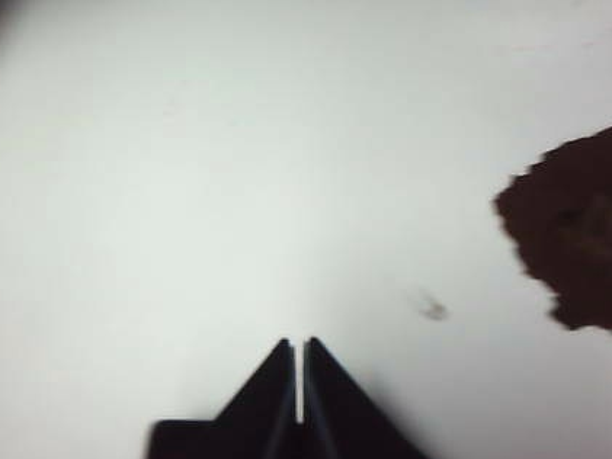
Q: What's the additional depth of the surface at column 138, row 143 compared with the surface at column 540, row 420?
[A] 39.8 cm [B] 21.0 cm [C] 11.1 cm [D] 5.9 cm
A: D
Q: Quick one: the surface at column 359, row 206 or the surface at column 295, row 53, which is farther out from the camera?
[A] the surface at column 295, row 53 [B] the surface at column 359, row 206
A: A
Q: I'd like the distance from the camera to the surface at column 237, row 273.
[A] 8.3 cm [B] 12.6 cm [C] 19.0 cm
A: C
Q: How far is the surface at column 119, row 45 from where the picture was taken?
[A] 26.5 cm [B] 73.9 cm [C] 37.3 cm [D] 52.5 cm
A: A
